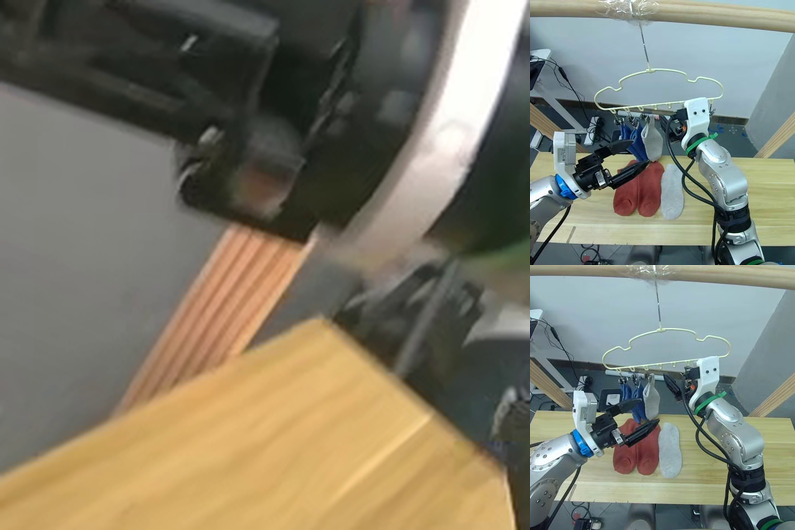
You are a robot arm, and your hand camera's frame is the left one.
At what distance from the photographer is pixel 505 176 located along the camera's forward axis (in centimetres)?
18.7

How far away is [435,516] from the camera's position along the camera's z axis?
0.560 m

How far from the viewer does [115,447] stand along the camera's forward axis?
1.736ft

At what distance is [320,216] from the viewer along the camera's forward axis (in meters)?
0.186

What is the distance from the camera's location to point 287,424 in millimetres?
595

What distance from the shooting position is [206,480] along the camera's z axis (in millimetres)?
530

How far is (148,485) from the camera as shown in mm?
511

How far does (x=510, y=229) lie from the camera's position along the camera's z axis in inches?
7.61

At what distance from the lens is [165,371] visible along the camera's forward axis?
65.0 centimetres
